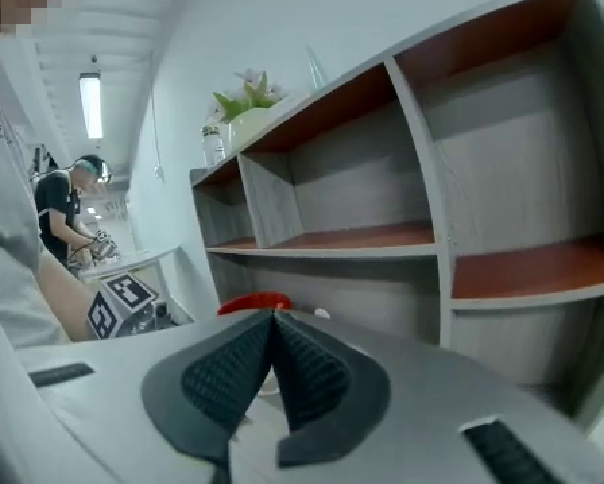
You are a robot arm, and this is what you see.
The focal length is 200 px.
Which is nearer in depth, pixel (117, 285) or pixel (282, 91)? pixel (117, 285)
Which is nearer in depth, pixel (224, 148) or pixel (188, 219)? pixel (224, 148)
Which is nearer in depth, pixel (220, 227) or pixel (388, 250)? pixel (388, 250)
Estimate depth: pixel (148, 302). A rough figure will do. around 24 cm
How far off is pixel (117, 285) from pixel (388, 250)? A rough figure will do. around 35 cm
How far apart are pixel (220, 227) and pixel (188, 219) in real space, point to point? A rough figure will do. around 57 cm
